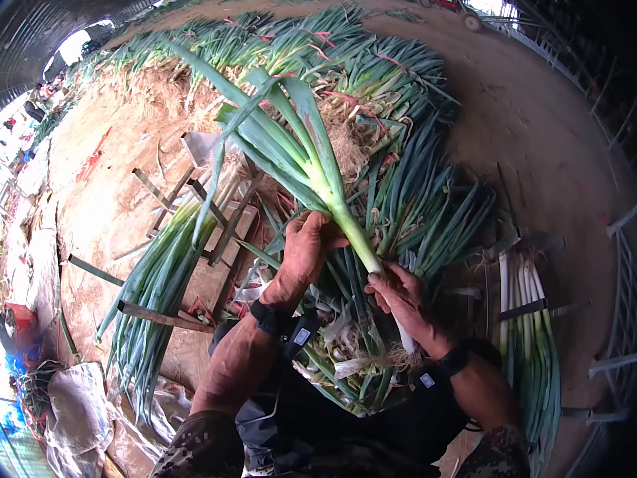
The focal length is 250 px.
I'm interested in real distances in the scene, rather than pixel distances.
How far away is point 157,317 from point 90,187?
1544 millimetres

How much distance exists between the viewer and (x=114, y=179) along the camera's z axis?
1.206m

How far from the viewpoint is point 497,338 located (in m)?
0.568

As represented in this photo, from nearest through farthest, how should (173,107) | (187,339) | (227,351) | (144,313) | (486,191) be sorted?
1. (227,351)
2. (144,313)
3. (187,339)
4. (486,191)
5. (173,107)

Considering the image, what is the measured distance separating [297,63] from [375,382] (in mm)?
1392

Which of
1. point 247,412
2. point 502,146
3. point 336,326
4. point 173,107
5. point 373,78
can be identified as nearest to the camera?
point 247,412

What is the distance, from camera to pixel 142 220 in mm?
1043

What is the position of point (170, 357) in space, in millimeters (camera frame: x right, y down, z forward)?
(-580, 479, 757)

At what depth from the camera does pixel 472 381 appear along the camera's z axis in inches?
10.26

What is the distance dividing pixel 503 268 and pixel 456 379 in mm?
549

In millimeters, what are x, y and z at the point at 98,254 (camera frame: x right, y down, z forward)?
(-1240, 93, 966)

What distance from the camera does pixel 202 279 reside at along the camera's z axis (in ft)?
2.957

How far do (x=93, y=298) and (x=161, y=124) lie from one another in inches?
49.42

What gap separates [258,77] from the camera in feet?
0.992

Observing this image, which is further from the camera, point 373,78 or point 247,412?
point 373,78

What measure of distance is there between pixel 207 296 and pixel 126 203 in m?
0.848

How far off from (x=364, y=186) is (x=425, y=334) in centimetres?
73.3

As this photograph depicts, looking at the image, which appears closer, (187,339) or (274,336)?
(274,336)

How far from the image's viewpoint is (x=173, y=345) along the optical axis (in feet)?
2.556

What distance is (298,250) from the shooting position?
33.9cm

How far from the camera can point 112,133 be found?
1.462m

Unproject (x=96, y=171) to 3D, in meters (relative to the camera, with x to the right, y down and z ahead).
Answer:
(-1.703, -0.530, 1.253)

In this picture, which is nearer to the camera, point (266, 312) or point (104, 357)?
point (266, 312)
